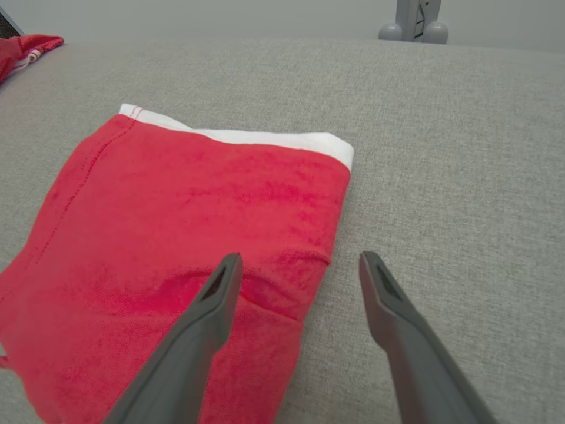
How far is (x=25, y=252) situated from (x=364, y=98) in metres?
0.229

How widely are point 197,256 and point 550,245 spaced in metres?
0.168

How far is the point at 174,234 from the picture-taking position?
136 mm

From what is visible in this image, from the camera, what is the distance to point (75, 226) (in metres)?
0.151

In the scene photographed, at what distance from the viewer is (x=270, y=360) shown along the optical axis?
0.109 meters

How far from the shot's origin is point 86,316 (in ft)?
0.397

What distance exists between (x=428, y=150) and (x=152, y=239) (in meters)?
0.163

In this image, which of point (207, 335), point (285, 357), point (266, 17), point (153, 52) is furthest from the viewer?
point (266, 17)

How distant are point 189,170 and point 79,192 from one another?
0.064 meters

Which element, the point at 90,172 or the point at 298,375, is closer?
the point at 298,375

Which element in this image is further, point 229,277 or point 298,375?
point 298,375

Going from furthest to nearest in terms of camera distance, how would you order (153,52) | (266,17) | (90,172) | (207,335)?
(266,17) → (153,52) → (90,172) → (207,335)

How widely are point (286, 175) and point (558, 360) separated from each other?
0.142 meters

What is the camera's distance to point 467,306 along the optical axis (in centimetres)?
12.4

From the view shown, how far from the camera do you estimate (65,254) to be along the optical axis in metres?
0.142

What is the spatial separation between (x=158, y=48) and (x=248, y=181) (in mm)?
284

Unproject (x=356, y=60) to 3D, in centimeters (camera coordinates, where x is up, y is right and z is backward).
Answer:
(12.7, 6.3, -25.1)

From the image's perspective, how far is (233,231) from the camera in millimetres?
131

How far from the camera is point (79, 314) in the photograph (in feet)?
0.401

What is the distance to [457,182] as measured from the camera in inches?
6.29

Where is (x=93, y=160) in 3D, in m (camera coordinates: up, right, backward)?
(0.029, -0.109, -0.173)

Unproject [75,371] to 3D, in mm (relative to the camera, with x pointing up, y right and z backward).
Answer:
(-63, -82, -111)

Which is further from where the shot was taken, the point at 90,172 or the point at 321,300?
the point at 90,172
